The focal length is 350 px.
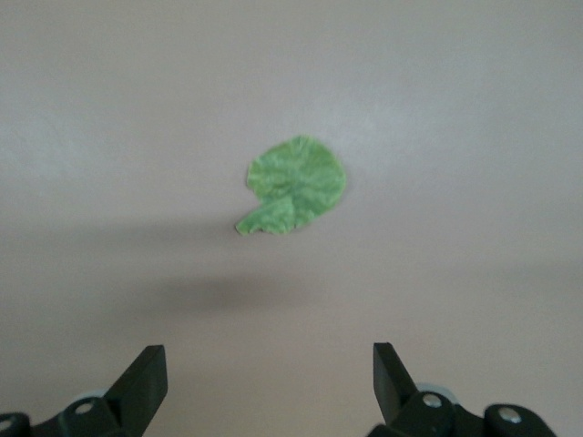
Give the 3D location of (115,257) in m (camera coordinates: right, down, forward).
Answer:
(-0.225, 0.047, 0.443)

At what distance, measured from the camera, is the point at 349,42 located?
1.350 feet

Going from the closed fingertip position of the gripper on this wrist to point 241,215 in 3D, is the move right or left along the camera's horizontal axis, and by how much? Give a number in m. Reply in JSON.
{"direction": "left", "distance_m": 0.053}

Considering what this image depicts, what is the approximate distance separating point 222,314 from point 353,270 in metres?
0.18

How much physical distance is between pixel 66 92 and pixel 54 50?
49 mm

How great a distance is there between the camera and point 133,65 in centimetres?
41.4

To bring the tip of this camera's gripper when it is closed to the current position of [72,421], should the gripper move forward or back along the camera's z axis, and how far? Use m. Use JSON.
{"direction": "back", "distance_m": 0.067}

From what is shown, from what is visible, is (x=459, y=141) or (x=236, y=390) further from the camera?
(x=236, y=390)

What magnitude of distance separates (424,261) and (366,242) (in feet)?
0.26

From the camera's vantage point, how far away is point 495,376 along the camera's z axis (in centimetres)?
46.6

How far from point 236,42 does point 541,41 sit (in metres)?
0.36

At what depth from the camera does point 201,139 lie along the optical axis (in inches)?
16.74

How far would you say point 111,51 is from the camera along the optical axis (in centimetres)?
41.2

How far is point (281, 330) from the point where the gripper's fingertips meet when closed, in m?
0.30

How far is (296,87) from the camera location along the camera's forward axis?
0.42 m

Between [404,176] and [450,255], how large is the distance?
117 mm

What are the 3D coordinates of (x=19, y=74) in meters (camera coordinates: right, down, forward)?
(-0.325, -0.173, 0.414)

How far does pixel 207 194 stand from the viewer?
434 millimetres

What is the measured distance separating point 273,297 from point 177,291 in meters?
0.12

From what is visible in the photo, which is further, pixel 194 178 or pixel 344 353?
pixel 344 353

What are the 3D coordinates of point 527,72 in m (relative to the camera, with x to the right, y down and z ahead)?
(0.279, -0.176, 0.416)

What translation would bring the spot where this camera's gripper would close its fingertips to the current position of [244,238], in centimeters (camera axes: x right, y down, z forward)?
(-5.0, -3.7, 27.7)

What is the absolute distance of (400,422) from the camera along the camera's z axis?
93mm

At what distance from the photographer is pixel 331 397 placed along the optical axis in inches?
18.44

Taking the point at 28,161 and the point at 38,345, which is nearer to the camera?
the point at 28,161
